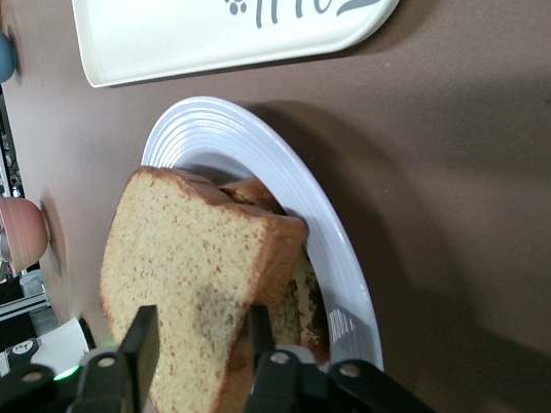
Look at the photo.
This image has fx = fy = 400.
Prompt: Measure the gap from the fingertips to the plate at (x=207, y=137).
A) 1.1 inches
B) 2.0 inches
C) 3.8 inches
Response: C)

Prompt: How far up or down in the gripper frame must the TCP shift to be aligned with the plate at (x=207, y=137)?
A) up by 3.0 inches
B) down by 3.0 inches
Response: A)

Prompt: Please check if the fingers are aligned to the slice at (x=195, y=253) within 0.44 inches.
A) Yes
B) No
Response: B)

